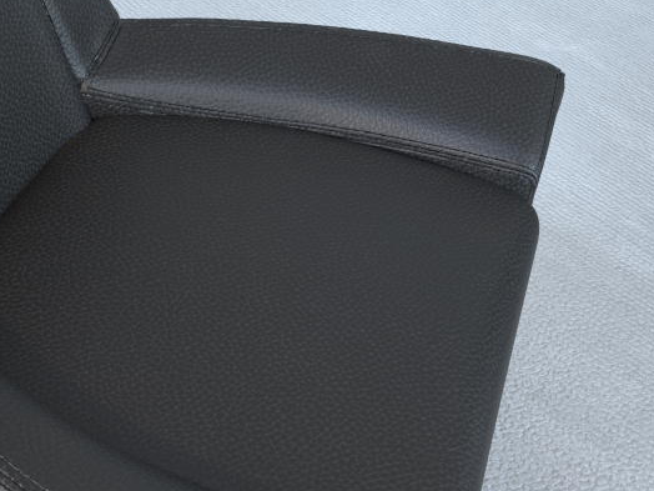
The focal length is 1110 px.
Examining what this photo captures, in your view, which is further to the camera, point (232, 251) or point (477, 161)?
point (477, 161)

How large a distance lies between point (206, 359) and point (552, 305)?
77 cm

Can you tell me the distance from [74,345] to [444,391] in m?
0.34

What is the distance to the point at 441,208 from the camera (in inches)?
47.2

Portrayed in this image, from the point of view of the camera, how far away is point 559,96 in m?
1.28

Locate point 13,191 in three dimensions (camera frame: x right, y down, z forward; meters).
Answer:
(-0.33, -0.06, 1.15)

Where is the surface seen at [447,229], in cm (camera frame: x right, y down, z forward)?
(13, -2, 117)

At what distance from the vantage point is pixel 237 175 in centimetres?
119

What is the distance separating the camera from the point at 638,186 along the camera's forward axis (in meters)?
1.88

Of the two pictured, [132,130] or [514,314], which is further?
[132,130]

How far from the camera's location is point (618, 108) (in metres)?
2.05

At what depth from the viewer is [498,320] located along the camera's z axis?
110 cm

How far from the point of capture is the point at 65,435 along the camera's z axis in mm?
866

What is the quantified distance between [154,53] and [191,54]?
1.7 inches

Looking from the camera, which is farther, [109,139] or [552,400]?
[552,400]

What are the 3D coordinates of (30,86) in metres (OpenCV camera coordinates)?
(-0.31, -0.17, 1.15)

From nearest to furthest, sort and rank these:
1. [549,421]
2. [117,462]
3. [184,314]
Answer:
[117,462], [184,314], [549,421]

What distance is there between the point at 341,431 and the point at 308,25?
542 millimetres

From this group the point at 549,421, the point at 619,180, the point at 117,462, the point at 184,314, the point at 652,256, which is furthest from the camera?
the point at 619,180

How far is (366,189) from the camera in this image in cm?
120

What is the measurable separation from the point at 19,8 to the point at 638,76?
137 centimetres

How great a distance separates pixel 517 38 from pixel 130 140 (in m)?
1.16

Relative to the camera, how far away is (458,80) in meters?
1.27
